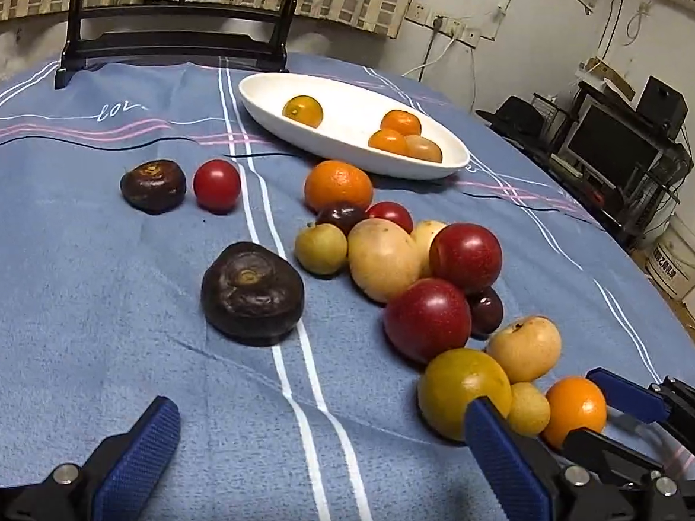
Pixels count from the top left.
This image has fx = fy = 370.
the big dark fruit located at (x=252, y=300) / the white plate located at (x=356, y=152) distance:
17 centimetres.
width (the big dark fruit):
5 centimetres.
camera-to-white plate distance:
27 centimetres.
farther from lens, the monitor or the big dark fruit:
The monitor.
